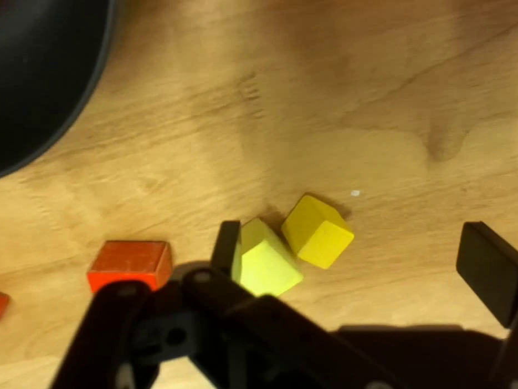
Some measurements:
### Give me the width of the bright yellow block at 317,233, please. Reply in plain English.
Close to 3.5 cm.

### How far away from the viewer does the bright yellow block at 317,233 sit? Reply in plain English.
Approximately 21.1 cm.

### How far away from the viewer does the red block at 131,259 sit? Reply in plain English.
22.4 cm, roughly.

